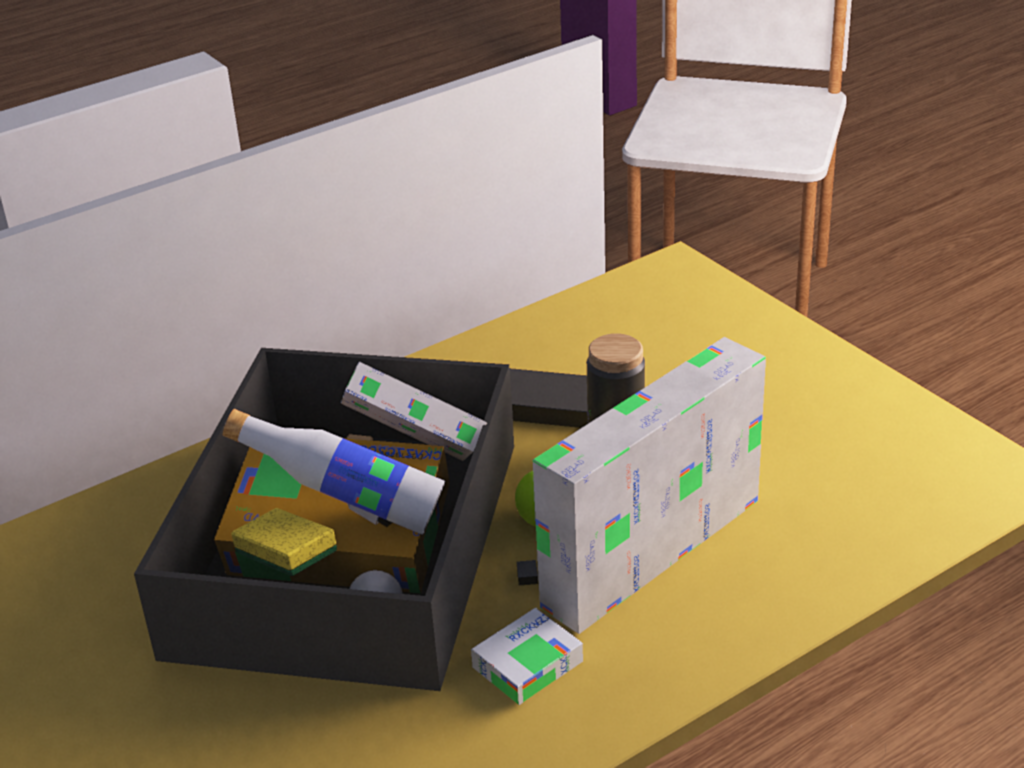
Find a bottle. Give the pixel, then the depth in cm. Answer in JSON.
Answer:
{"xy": [343, 470], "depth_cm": 160.1}

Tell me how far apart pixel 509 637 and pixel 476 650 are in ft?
0.12

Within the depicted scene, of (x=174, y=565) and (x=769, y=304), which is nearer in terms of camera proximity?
(x=174, y=565)

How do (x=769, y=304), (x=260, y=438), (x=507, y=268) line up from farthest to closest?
(x=507, y=268) > (x=769, y=304) > (x=260, y=438)

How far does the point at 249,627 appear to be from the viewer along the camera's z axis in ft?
5.09

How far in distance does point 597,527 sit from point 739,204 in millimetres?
2674

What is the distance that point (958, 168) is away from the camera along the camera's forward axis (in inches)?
165.75

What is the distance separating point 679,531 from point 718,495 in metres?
0.07

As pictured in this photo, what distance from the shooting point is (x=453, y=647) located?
5.254ft

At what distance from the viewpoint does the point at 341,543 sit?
164.3 centimetres

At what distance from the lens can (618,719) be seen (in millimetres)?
1512

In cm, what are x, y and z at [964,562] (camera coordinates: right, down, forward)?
(48.5, 19.2, 168.1)

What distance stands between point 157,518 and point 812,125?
208.9cm

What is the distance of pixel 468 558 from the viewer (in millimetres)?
1646

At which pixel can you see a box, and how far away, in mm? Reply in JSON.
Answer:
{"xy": [412, 411], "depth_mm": 1700}

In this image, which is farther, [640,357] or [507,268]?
[507,268]

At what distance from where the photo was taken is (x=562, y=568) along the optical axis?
1.58 m

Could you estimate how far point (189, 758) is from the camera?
149.8cm

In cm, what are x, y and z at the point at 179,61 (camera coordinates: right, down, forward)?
(-66.5, -64.5, 313.2)
